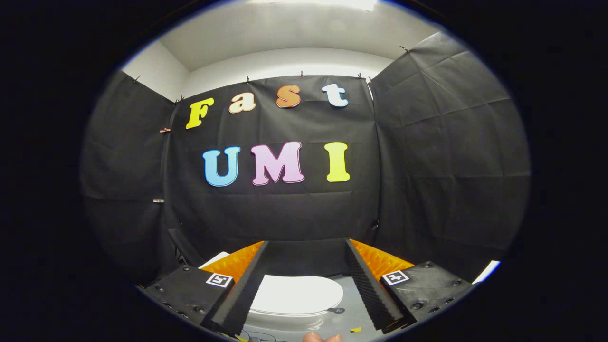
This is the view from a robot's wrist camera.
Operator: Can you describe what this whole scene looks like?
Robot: A round fisheye view shows an area enclosed by dark fabric, with a pale ceiling above. Colourful letters are displayed on the fabric at the back. At the bottom, two dark gripper jaws with orange parts frame a white rounded object.
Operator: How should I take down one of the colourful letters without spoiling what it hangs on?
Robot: Peel it off slowly and gently.
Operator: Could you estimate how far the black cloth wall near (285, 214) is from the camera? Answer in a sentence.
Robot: The distance from the camera to the black cloth wall near (285, 214) is 102.1 centimetres.
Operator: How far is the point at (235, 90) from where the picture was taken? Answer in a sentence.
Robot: The range from the camera to the point at (235, 90) is 108.2 centimetres.
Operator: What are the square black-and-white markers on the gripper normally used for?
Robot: Helping a camera track position.
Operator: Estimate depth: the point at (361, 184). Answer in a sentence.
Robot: The point at (361, 184) sits 103.8 centimetres from the camera.
